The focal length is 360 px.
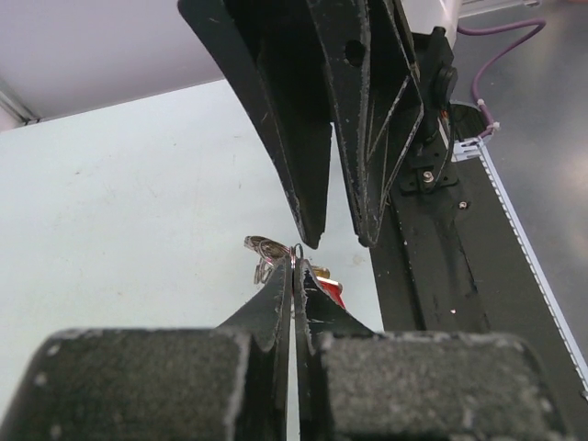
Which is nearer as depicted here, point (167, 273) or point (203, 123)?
point (167, 273)

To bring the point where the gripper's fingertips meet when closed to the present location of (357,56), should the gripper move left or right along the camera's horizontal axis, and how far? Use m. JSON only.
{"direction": "right", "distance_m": 0.024}

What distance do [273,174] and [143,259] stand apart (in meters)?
0.215

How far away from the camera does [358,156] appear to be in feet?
0.483

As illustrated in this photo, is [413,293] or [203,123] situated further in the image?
[203,123]

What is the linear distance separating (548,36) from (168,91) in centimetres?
70.5

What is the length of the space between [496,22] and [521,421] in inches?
29.12

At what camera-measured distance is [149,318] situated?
436 millimetres

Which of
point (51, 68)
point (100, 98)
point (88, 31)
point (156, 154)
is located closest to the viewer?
point (156, 154)

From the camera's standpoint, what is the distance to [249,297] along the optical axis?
423 millimetres

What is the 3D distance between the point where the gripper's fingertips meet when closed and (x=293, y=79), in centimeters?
8.2

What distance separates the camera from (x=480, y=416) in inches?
1.18

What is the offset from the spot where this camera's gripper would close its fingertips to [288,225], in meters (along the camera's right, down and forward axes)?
(-0.010, -0.015, 0.317)

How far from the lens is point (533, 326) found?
33.3 cm

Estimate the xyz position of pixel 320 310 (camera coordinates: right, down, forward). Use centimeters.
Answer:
(0.6, 2.2, 9.2)

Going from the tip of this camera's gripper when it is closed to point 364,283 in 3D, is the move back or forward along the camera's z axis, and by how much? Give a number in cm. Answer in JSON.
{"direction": "forward", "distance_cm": 25.0}

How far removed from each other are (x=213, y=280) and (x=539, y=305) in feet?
1.159

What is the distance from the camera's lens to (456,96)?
1.708 ft

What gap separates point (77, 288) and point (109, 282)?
4.9 cm

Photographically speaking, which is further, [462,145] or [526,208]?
[462,145]

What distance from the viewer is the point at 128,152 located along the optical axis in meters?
0.627

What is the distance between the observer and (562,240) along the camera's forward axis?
37.4 cm

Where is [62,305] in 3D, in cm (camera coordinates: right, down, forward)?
(-31.3, 11.0, 47.5)

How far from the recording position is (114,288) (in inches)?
18.62

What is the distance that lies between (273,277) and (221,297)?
0.328 metres

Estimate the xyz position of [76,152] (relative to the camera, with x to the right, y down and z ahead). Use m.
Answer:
(-0.409, -0.131, 0.660)

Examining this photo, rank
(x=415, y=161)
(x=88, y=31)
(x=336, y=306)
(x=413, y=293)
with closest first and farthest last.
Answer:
1. (x=336, y=306)
2. (x=413, y=293)
3. (x=415, y=161)
4. (x=88, y=31)
